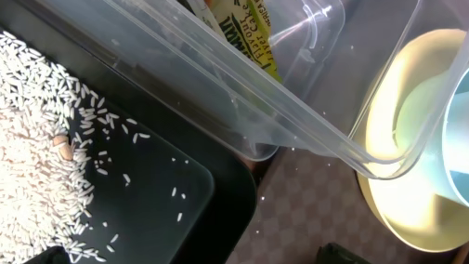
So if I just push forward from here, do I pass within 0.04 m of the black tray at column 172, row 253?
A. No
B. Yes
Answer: A
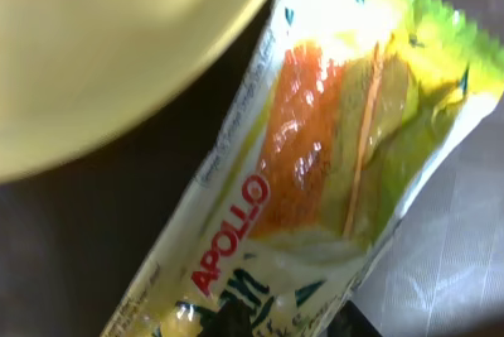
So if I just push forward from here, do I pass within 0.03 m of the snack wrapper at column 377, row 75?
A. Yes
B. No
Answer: B
